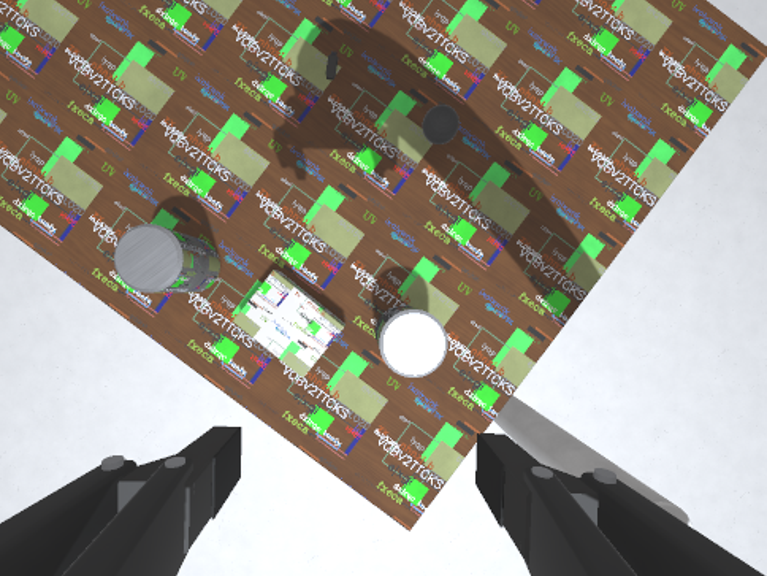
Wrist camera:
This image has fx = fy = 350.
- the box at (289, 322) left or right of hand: left
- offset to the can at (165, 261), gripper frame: left 0.208 meters, then up 0.083 meters, then forward 0.262 meters
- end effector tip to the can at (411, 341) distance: 0.269 meters
